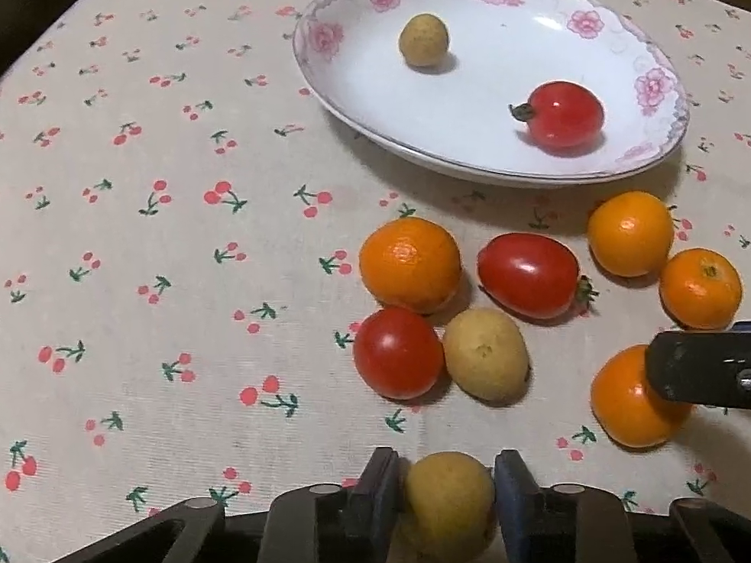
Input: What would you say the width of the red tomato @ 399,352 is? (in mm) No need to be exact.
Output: ~29 mm
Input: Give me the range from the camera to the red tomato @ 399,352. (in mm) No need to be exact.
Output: ~170 mm
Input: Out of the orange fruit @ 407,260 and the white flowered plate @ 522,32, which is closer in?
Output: the orange fruit
